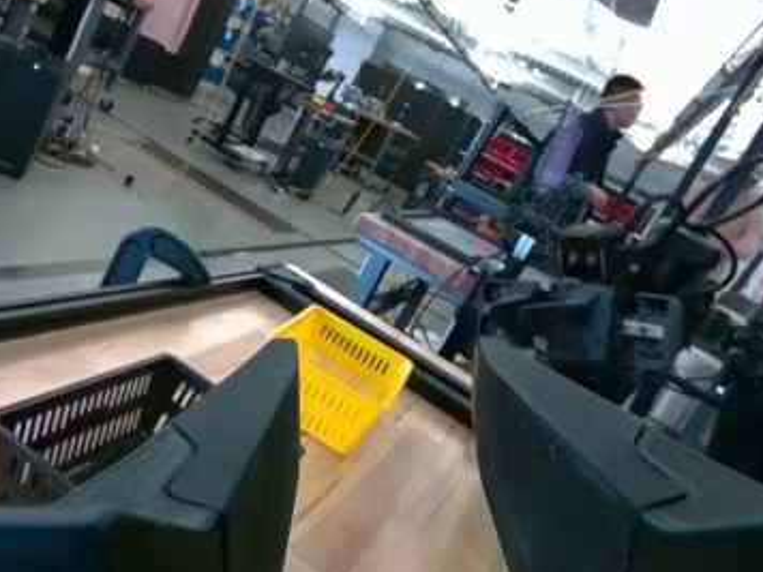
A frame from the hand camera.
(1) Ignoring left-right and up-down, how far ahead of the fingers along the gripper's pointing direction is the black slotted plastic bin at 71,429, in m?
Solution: About 0.223 m along the axis.
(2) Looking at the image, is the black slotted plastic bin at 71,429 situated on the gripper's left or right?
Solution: My answer: left.
